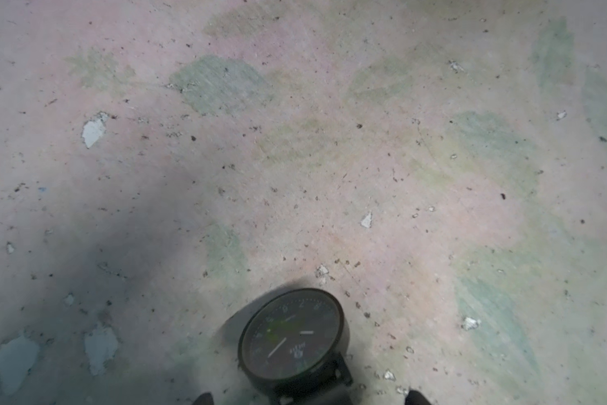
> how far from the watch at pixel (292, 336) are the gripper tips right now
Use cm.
2.2
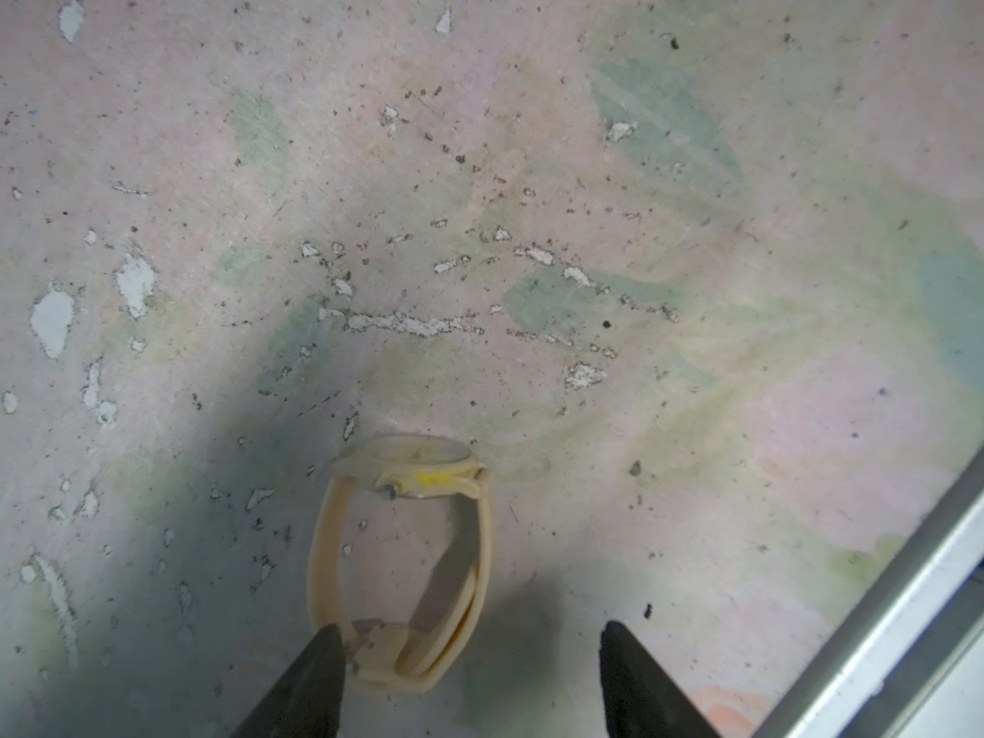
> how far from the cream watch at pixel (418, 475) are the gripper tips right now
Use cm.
4.0
